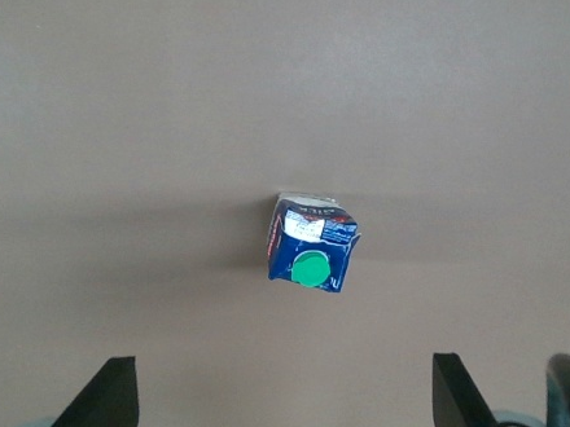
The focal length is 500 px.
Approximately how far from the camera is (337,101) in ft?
2.010

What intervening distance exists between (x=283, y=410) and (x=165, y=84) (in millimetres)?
455

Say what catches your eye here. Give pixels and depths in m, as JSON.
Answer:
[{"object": "milk", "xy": [311, 245], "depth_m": 0.442}]

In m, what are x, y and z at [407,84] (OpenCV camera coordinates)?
(0.152, -0.160, 0.606)

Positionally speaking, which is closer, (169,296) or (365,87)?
(365,87)

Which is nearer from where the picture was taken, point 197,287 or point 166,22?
point 166,22

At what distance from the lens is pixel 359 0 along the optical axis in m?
0.588

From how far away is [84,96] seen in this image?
0.619 meters

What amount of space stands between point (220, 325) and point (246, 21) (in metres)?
0.388

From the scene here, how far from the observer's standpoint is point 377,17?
0.591 meters

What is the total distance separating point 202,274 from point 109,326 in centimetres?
14.1

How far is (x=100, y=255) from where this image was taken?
65.8 centimetres

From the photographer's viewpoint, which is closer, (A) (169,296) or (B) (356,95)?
(B) (356,95)

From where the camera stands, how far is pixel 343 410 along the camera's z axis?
69.4cm

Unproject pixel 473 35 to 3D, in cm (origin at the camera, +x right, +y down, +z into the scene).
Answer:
(23.3, -22.0, 59.2)

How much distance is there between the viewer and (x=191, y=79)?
612mm

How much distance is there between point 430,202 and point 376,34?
22.3cm

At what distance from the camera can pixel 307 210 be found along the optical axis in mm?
490
